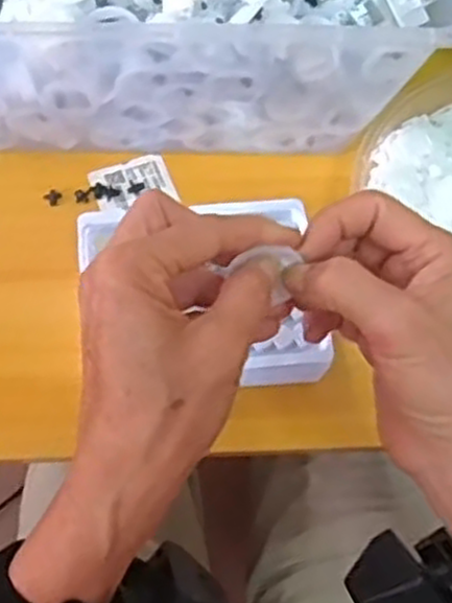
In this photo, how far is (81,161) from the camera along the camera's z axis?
48.3cm

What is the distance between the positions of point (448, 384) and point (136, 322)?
0.373ft

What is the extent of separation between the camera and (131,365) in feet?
0.868

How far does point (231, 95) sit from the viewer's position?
1.391 feet

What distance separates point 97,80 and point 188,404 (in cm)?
22.1

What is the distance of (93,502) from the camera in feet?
0.849

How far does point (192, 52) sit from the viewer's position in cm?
38.3

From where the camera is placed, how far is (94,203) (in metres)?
0.475

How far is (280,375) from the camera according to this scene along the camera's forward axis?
1.397ft

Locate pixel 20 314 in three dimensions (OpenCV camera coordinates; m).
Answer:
(-0.121, 0.007, 0.450)

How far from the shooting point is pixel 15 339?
0.446m

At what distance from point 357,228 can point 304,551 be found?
27.0 cm

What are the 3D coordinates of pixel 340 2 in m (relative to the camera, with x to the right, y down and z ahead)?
(0.060, -0.157, 0.400)

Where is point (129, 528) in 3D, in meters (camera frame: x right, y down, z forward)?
(-0.032, 0.073, 0.261)

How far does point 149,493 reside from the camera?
0.261 metres

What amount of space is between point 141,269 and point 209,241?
3.1 cm
